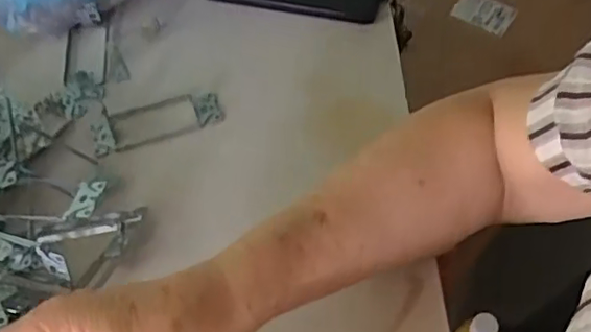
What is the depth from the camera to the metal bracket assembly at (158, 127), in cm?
50.1
